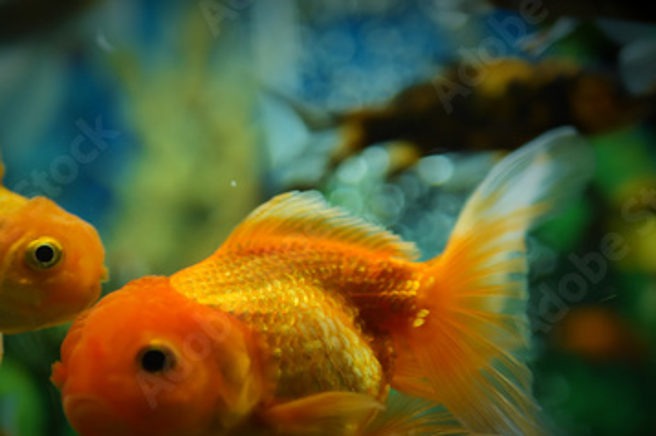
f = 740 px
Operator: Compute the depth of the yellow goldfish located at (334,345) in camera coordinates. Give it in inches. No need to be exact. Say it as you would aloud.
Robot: Six inches
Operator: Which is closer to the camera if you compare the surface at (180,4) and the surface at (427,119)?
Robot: The surface at (180,4)
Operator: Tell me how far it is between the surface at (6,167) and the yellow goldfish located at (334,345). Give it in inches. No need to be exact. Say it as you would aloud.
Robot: Four inches
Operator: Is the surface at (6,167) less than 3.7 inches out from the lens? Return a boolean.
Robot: False
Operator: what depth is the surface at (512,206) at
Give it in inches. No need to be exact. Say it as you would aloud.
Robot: Eight inches
